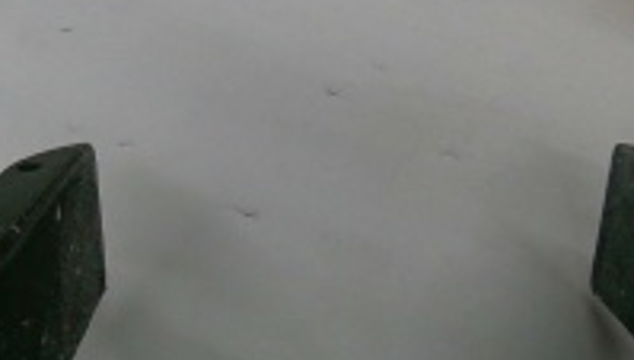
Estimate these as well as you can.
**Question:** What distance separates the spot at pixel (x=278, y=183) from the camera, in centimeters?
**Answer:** roughly 11.8 cm

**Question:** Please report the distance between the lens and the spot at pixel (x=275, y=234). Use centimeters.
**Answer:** roughly 11.4 cm

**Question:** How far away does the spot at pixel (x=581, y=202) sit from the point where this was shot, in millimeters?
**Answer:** roughly 115 mm

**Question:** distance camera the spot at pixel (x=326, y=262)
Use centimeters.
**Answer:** roughly 11.1 cm

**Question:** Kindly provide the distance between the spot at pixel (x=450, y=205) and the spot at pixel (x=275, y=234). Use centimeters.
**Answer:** roughly 2.9 cm

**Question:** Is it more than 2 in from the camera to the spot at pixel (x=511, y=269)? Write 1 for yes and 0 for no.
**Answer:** 1

